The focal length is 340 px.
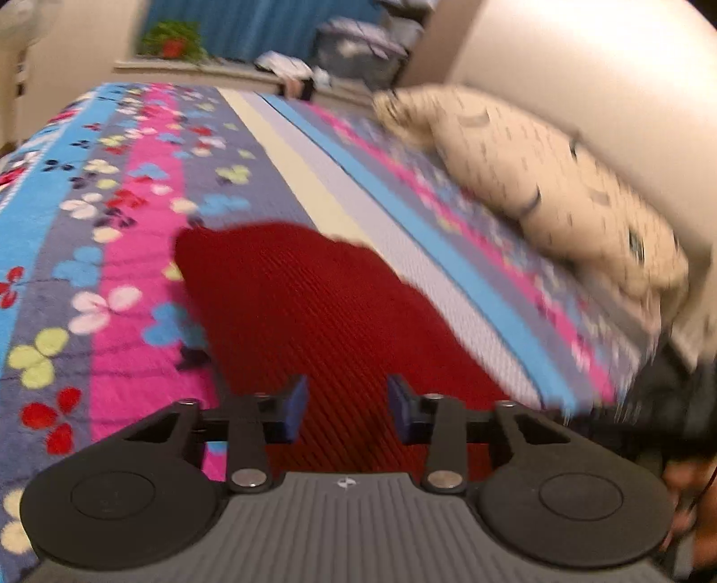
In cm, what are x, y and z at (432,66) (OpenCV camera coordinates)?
(62.1, -176.7, 201.9)

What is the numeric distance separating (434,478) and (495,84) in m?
2.57

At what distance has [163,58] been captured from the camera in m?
1.43

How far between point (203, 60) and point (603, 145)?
2492 millimetres

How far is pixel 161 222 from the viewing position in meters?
0.40

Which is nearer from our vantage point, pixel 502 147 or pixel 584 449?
pixel 584 449

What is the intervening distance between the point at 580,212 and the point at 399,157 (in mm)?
704

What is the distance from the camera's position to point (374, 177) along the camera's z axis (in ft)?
2.84

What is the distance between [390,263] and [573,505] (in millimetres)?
495

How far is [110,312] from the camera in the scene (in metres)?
0.27

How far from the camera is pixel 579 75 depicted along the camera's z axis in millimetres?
1336

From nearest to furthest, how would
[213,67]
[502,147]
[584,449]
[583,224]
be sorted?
[584,449]
[583,224]
[502,147]
[213,67]

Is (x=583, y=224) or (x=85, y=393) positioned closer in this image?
(x=85, y=393)

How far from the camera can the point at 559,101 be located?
1.49 metres

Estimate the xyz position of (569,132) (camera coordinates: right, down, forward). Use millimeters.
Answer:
(1237, -937, 1401)

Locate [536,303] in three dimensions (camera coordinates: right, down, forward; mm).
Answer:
(411, 10, 656)

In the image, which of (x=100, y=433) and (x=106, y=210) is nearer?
(x=100, y=433)

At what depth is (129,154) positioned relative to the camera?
519mm

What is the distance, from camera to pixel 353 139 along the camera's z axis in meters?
1.18

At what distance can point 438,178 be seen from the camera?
1177 millimetres

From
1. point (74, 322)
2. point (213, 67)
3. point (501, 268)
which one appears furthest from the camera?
point (213, 67)

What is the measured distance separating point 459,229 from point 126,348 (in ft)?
2.58

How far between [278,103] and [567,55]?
73.16 inches
